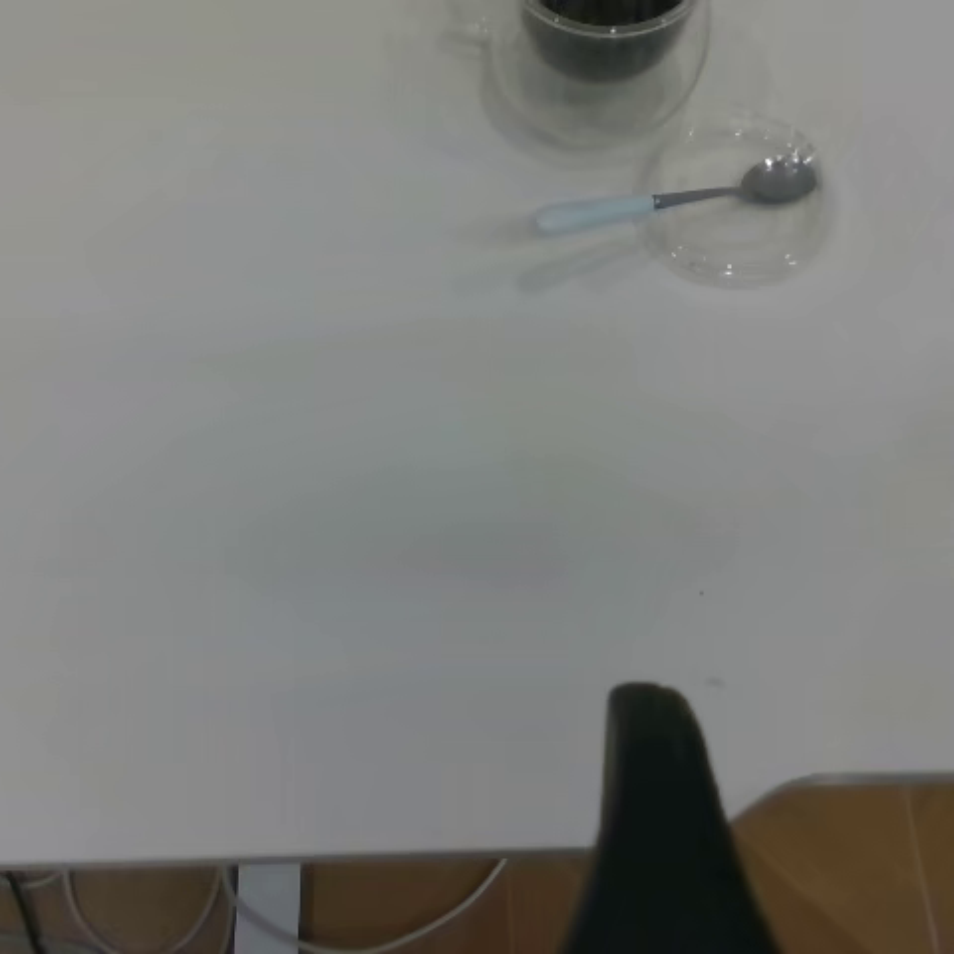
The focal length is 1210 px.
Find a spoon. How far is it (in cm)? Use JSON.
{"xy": [780, 179], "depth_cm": 56.9}
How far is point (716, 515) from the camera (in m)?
0.503
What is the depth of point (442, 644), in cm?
48.1
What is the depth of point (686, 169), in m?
0.578
